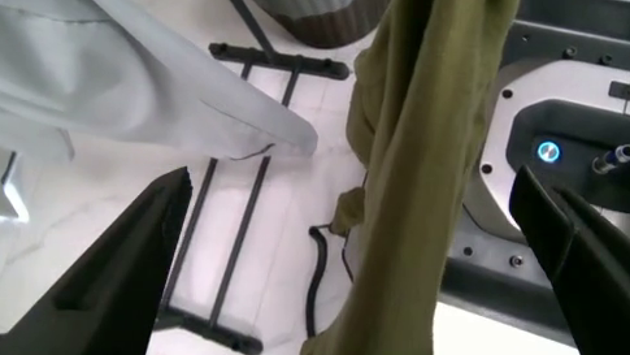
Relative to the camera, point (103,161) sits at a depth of 49.2 inches.
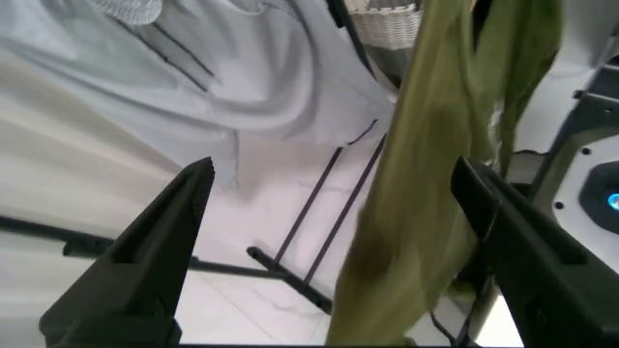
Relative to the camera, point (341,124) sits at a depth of 31.3 inches.
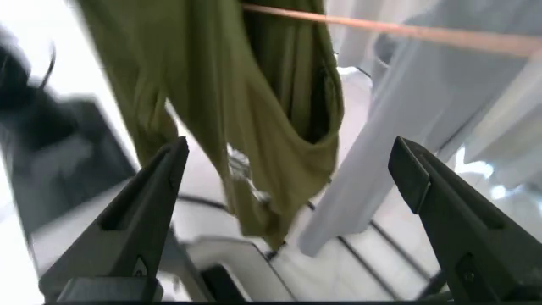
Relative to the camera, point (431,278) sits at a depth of 38.2 inches.
